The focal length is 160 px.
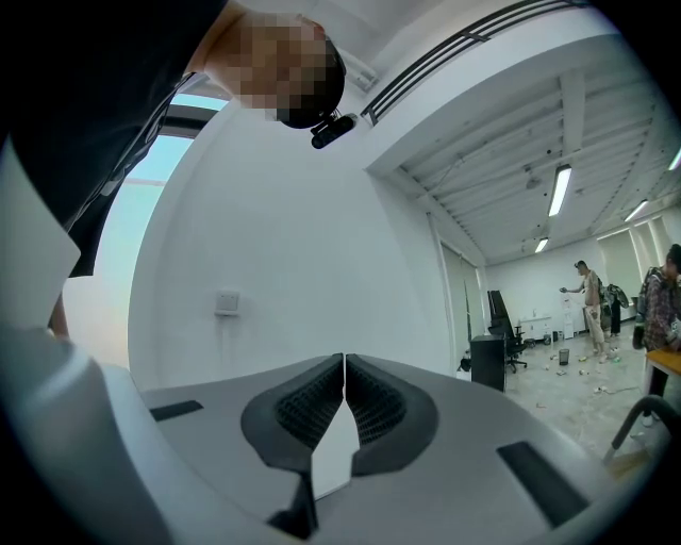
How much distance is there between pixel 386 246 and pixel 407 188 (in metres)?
0.855

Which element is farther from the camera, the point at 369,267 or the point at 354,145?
the point at 354,145

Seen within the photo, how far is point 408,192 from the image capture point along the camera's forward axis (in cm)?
153.1

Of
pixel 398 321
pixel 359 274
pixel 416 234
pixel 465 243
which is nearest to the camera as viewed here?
pixel 359 274

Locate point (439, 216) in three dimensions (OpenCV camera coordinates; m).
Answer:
(1.300, -0.822, 1.979)

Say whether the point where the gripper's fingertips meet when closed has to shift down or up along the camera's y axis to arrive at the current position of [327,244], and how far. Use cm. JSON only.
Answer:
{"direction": "up", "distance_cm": 21.6}

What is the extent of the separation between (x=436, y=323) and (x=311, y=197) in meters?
1.481

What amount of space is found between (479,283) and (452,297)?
2647 mm

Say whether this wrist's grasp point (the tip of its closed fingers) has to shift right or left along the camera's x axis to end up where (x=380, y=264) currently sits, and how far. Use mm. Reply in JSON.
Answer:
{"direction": "right", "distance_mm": 230}

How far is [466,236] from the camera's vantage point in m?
2.695

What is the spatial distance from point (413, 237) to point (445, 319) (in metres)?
0.933

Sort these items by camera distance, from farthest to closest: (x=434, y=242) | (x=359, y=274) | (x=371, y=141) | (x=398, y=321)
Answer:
(x=434, y=242) → (x=371, y=141) → (x=398, y=321) → (x=359, y=274)

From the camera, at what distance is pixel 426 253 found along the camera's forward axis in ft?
5.002

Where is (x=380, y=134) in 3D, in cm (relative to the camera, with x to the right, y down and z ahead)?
(28.5, -118.8, 108.1)

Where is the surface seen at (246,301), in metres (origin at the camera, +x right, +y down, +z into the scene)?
(-0.378, 0.099, 0.544)

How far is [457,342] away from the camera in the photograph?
2.154 m

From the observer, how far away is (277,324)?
0.594 meters

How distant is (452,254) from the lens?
2.708 metres

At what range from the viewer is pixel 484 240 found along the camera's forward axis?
284.6 cm

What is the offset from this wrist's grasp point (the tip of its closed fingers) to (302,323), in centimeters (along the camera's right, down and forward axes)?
(-18.0, 15.0, 55.0)

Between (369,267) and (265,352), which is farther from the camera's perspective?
(369,267)

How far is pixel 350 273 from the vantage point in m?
0.872

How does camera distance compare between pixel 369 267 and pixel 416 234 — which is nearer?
pixel 369 267

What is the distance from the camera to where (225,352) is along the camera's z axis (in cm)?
45.6

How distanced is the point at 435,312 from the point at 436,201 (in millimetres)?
1495

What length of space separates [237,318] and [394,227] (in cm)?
122.0

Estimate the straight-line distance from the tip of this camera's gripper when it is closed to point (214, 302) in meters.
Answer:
0.596
